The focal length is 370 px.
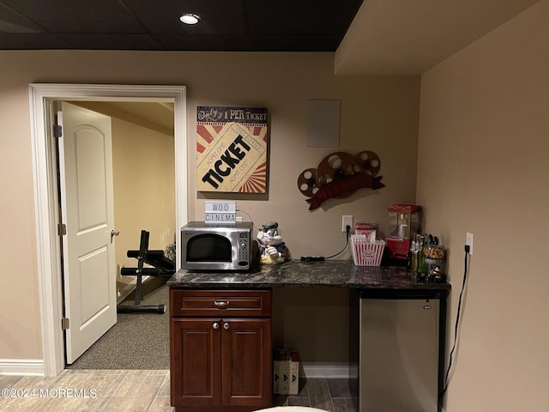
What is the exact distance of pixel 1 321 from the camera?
9.01 feet

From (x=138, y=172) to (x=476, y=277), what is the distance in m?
4.18

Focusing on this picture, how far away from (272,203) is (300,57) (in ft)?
3.47

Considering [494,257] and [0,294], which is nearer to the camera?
[494,257]

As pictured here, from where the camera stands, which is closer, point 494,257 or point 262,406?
point 494,257

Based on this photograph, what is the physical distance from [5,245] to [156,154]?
3.06m

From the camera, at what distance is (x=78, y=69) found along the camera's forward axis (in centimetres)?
260

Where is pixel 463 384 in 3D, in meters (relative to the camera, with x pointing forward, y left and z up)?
(2.05, -1.05, -1.00)

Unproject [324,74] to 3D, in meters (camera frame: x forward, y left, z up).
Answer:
(2.62, -0.36, 0.94)

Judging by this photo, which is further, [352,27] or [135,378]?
[135,378]

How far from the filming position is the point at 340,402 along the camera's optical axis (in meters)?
2.49

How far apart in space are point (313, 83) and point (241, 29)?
26.0 inches

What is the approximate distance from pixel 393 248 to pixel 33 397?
8.76 feet

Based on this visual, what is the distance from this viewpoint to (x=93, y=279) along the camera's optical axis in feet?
10.5

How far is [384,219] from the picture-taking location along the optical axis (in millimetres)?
2709

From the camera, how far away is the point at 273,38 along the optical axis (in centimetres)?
234

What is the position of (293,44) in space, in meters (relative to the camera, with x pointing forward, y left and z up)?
(2.45, -0.13, 1.08)

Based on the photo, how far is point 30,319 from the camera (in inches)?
108

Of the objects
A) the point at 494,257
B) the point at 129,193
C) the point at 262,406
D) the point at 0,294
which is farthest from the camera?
the point at 129,193

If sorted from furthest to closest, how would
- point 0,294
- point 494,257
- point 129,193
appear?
1. point 129,193
2. point 0,294
3. point 494,257

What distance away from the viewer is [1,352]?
2.77 metres

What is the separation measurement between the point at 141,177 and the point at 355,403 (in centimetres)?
383

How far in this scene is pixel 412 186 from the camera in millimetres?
2701
